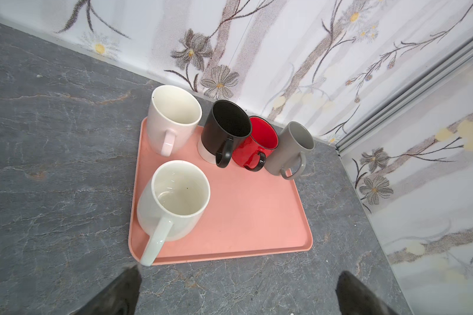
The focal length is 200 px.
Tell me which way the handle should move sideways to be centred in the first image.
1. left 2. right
2. right
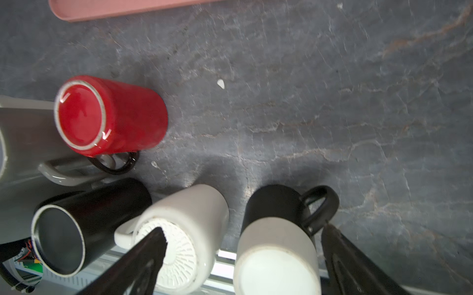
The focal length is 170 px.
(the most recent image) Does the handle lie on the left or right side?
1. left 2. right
2. right
